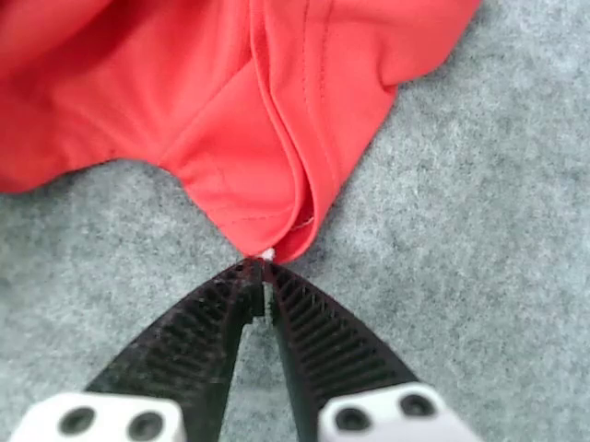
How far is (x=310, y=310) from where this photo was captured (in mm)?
106

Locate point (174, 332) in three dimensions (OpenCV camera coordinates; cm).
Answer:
(-2.7, 2.7, 9.7)

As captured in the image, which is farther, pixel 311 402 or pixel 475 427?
pixel 475 427

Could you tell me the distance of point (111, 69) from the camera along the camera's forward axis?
126 millimetres

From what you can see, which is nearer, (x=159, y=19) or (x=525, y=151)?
(x=159, y=19)

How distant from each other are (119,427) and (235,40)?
10.6cm

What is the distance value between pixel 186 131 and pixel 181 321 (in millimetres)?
57

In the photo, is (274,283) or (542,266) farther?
(542,266)

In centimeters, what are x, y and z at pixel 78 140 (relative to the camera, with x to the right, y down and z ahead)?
(-6.4, -2.3, 12.7)

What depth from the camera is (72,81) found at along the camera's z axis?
0.405 feet

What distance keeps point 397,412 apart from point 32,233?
116 mm

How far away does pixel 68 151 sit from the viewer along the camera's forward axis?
0.13 meters

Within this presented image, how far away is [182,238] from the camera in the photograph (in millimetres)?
135

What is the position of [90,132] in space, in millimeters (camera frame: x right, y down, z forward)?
(-60, -25, 127)

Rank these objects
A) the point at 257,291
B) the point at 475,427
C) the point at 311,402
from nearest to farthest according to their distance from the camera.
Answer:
the point at 311,402, the point at 257,291, the point at 475,427

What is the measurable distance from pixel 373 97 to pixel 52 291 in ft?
0.38

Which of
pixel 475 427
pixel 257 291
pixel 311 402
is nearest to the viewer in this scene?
pixel 311 402

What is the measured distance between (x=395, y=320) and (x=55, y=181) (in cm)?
11.9

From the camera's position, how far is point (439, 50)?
131 millimetres

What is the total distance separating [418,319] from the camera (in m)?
0.14

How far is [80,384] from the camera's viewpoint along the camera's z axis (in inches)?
5.10

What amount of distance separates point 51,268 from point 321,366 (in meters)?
0.09

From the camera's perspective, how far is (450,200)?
0.482 feet
